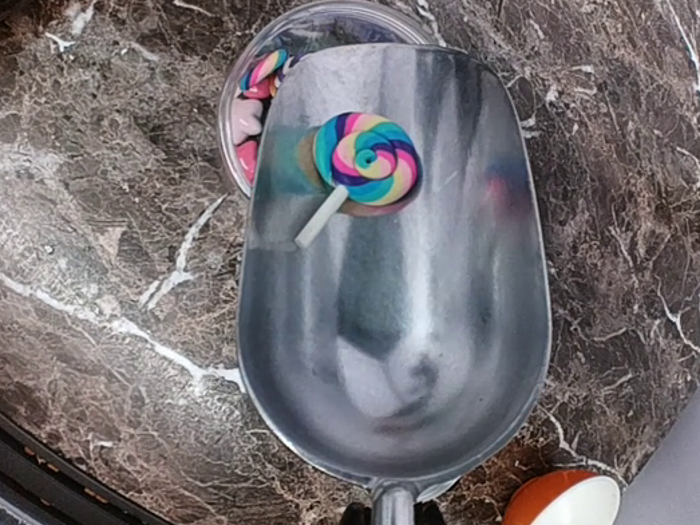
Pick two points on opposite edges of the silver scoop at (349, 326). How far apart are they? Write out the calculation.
Physical span ≈ 6.9 cm
Opposite edges: (238, 326), (549, 326)
Span in pixels = 549 − 238 = 311 px
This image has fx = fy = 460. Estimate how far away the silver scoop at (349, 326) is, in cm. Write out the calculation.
Depth = focal length × physical span ÷ span in pixels = 460 × 6.9 ÷ 311 = 10.2 cm
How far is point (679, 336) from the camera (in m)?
0.400
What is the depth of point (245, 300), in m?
0.093
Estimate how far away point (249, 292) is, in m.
0.095
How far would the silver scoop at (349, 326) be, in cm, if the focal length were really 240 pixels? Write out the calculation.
Depth = focal length × physical span ÷ span in pixels = 240 × 6.9 ÷ 311 = 5.3 cm
